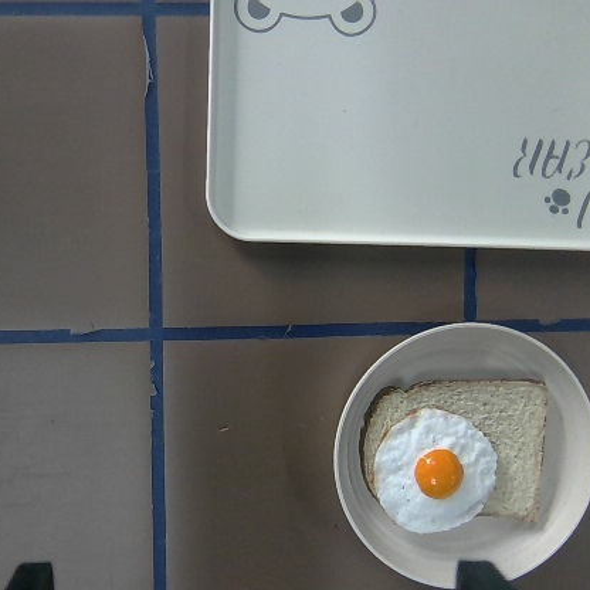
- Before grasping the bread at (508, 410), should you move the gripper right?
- yes
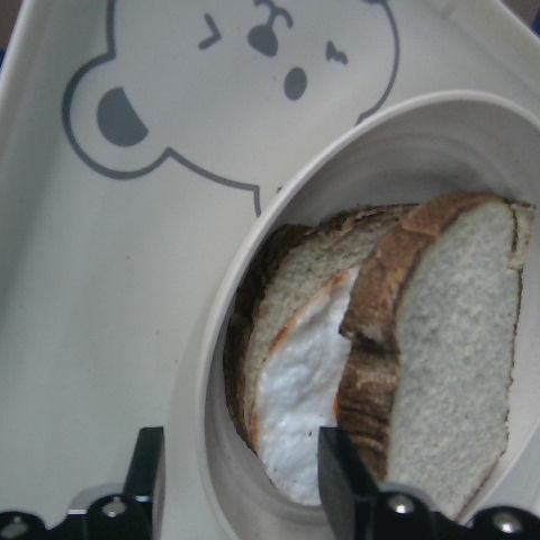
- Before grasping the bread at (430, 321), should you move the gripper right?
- yes
